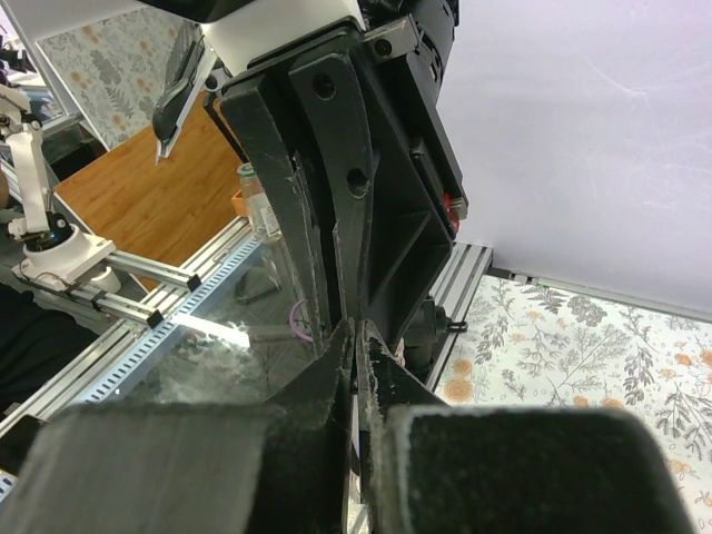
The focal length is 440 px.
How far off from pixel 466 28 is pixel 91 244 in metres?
0.850

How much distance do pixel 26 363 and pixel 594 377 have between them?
3.529ft

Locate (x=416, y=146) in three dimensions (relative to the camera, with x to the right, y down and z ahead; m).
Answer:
(0.022, -0.048, 0.167)

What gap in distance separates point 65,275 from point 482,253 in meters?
0.833

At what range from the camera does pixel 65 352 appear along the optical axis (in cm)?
93.3

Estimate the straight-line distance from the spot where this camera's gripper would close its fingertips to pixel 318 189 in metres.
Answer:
0.052

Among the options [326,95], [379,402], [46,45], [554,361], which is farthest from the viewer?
[46,45]

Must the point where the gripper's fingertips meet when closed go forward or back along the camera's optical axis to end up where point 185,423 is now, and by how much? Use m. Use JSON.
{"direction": "back", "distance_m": 0.116}

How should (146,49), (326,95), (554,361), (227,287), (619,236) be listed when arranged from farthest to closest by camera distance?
(146,49), (227,287), (619,236), (554,361), (326,95)

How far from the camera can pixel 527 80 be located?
62.8 centimetres

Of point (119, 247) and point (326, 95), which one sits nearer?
point (326, 95)

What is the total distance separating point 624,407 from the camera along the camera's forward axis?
570 mm

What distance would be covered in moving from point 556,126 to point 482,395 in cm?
41.3

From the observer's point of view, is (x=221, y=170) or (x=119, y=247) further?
(x=221, y=170)

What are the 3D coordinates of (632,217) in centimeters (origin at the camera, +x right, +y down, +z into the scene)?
(43.0, -8.6, 68.0)

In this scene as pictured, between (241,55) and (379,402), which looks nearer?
(379,402)

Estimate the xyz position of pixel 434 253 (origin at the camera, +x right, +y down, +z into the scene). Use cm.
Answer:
(3.3, -0.8, 19.3)

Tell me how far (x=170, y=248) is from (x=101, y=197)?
1.309 ft

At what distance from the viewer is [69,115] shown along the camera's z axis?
1.939 metres

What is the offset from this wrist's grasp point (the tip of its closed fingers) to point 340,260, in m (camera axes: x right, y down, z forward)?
(-0.006, -0.023, 0.008)

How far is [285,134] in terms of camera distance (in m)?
0.154

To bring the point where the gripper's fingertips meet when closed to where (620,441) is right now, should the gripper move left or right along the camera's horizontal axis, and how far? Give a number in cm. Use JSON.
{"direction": "right", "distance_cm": 2.0}

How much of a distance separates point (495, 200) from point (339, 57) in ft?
2.280

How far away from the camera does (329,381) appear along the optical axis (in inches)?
3.55

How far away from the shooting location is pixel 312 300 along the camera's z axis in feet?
0.550

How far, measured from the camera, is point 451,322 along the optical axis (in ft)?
2.316

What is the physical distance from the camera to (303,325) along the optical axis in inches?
29.67
